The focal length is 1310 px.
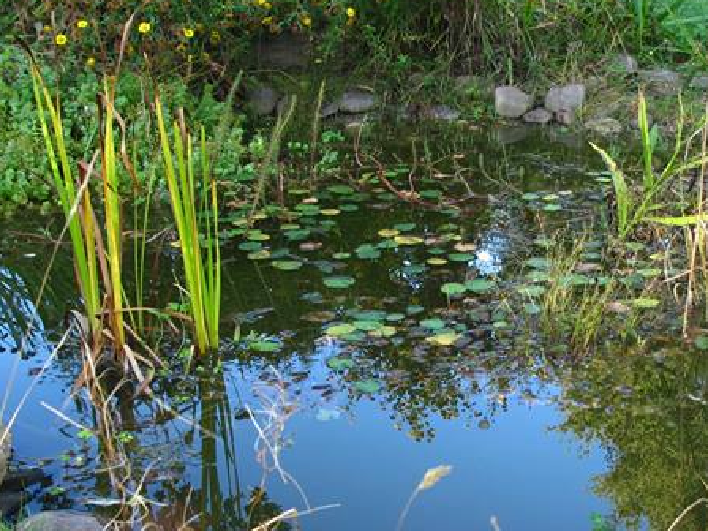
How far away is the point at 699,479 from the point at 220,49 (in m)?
3.60

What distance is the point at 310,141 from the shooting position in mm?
5692

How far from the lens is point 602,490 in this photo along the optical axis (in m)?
3.09

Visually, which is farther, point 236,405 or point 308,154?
point 308,154

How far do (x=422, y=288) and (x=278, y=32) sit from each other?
2278 mm

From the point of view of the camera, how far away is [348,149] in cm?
571

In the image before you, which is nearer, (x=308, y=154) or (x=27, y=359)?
(x=27, y=359)

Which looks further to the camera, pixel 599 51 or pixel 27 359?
pixel 599 51

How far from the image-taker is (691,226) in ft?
13.3

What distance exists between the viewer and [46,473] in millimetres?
3234

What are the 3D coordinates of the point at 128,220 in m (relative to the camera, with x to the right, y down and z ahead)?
(-0.79, -0.15, 4.70)

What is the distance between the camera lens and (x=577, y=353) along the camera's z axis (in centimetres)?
368

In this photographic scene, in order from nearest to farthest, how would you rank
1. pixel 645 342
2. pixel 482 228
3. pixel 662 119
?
pixel 645 342 < pixel 482 228 < pixel 662 119

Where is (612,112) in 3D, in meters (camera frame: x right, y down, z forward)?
(1.17, -0.69, 5.86)

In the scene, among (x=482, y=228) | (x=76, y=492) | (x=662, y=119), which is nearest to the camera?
(x=76, y=492)

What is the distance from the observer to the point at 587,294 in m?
3.94

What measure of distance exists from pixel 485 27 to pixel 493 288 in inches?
94.1

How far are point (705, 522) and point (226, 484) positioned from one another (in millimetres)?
1164

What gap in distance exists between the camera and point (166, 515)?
306cm

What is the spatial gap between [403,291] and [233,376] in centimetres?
77

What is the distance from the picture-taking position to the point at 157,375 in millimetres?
3679

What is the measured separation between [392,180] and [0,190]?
58.3 inches

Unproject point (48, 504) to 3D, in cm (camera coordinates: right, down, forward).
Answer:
(-71, 56, 309)
